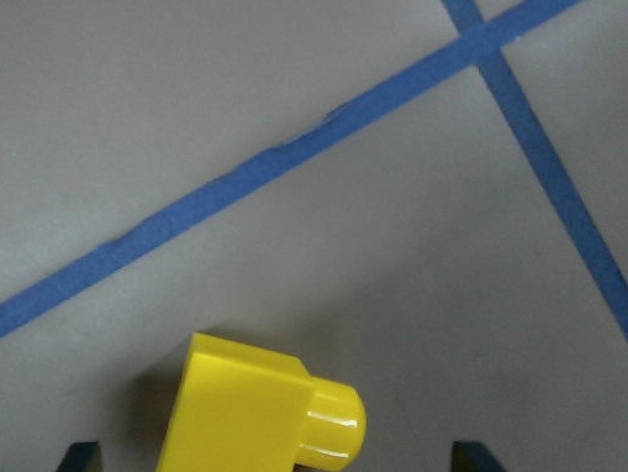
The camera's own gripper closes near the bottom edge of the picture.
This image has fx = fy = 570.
which direction should the robot hand go, and how much, to face the yellow block at pixel (252, 452) straight on 8 millimetres to the left and 3 millimetres down, roughly.
